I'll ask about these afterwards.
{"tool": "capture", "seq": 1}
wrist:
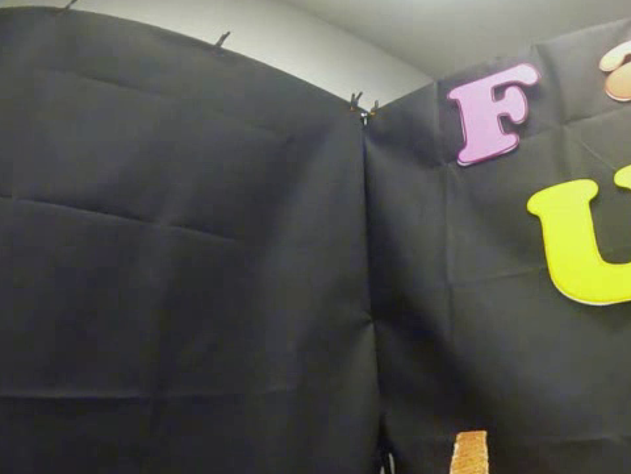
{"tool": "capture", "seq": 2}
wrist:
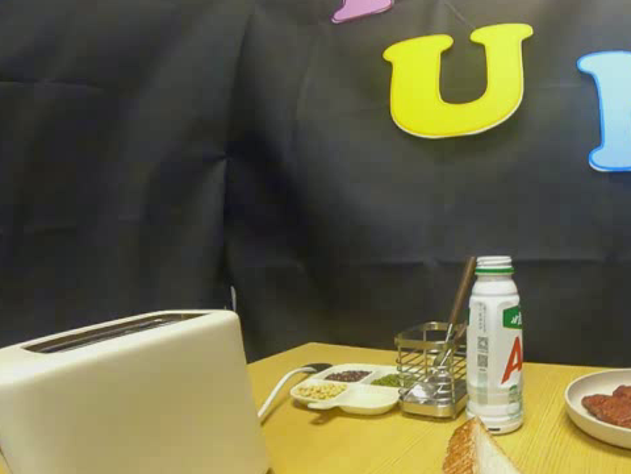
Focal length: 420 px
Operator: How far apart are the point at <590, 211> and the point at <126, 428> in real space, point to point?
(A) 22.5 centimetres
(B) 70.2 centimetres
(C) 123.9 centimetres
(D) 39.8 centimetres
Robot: (B) 70.2 centimetres
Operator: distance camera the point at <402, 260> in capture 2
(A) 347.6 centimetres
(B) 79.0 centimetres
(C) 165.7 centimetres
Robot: (B) 79.0 centimetres
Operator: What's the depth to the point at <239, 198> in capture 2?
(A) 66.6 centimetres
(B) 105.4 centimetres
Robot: (B) 105.4 centimetres
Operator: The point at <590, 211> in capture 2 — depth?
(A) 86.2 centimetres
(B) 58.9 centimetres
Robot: (B) 58.9 centimetres
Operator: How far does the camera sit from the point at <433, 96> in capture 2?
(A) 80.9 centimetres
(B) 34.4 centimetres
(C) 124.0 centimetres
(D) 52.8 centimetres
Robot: (A) 80.9 centimetres
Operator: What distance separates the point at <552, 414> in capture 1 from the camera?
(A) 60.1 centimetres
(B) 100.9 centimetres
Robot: (A) 60.1 centimetres
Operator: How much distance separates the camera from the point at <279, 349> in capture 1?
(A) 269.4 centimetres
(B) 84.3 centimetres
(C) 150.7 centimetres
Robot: (B) 84.3 centimetres
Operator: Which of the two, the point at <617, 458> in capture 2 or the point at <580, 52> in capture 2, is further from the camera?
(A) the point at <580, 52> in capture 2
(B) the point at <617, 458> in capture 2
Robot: (A) the point at <580, 52> in capture 2
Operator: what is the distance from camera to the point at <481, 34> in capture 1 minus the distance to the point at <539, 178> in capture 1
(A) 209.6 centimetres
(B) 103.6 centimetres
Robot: (B) 103.6 centimetres
